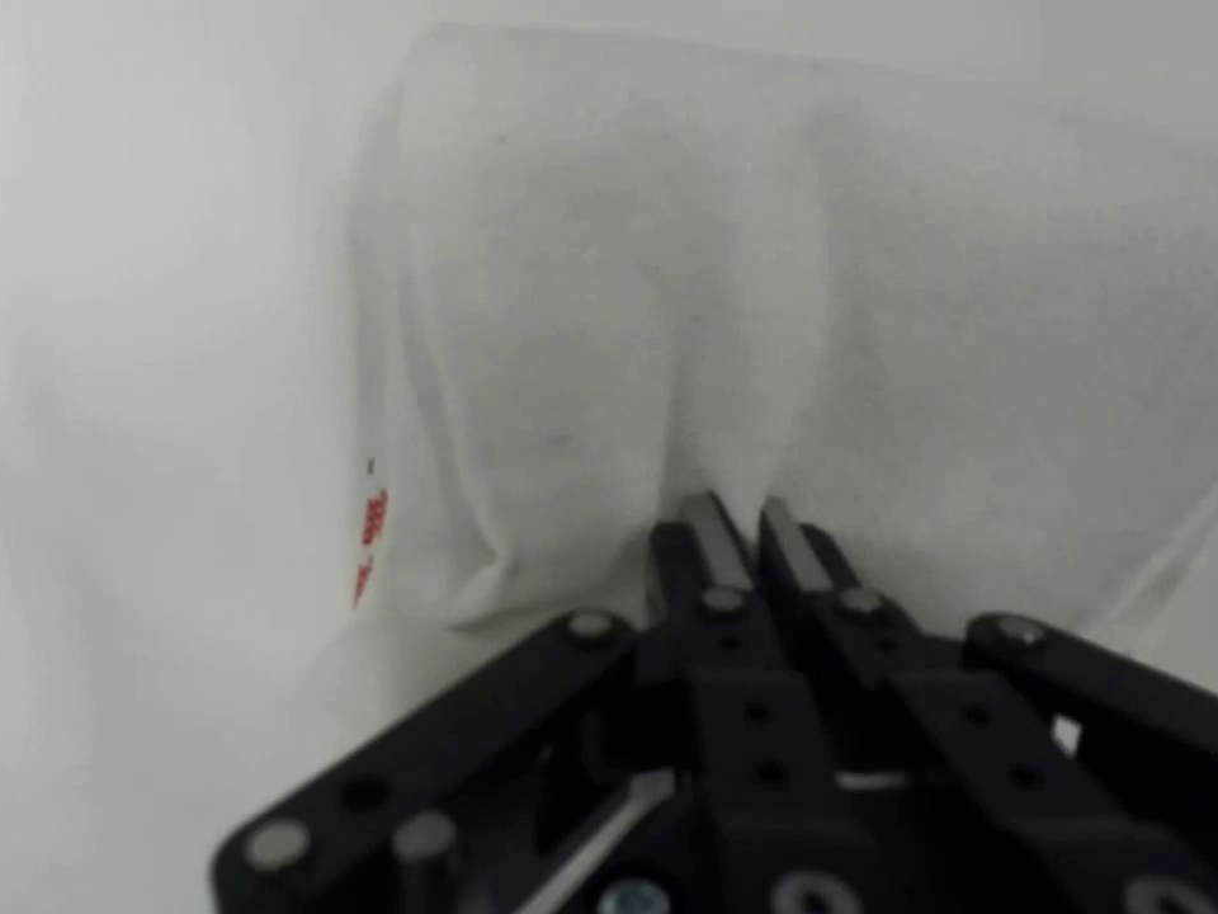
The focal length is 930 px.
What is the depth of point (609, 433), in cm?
16.4
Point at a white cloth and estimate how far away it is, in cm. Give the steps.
Location: (855, 290)
Edge pixels: (854, 561), (870, 70)
Span in pixels = √((870 − 854)² + (561 − 70)²) = 491 px
Real span ≈ 8.3 cm
Depth = focal length × real span / span in pixels = 930 × 8.3 / 491 = 15.7 cm
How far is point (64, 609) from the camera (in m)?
0.208
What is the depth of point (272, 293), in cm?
18.6
